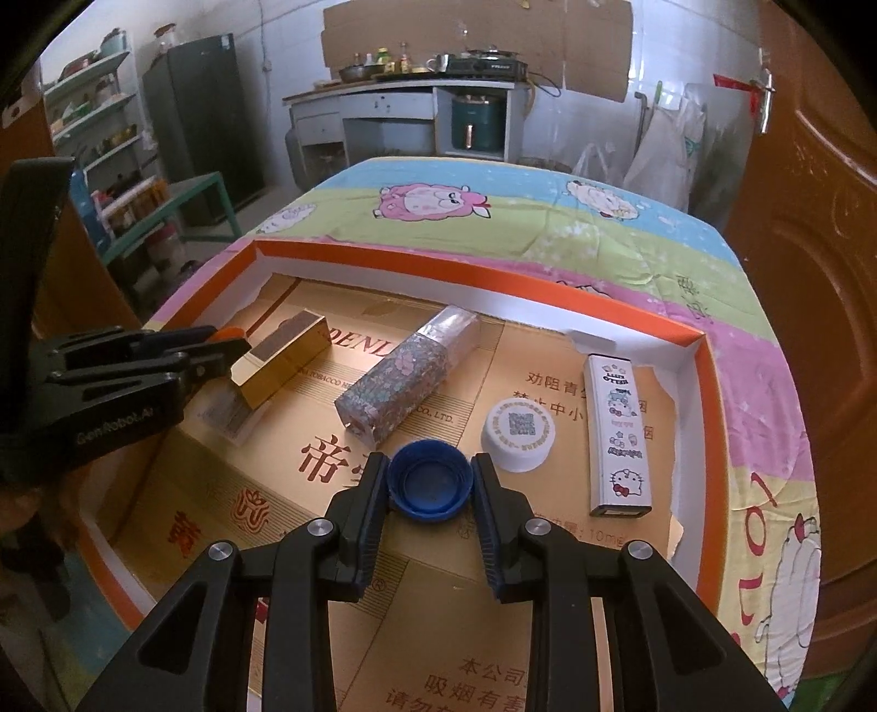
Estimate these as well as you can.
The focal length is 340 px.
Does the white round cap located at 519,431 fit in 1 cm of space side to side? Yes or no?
no
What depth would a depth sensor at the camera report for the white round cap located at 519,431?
Depth: 12.8 cm.
